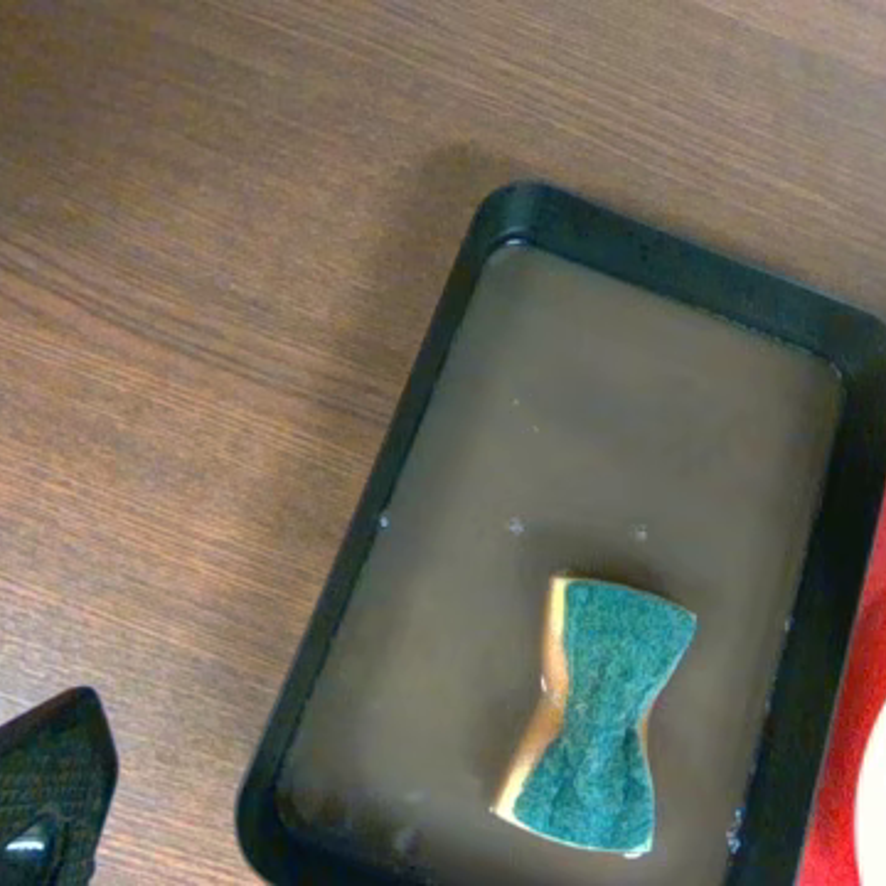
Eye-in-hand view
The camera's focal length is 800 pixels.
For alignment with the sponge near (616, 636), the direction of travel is right.
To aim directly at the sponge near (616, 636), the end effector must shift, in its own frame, down.
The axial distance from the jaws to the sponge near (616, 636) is 16.7 centimeters.
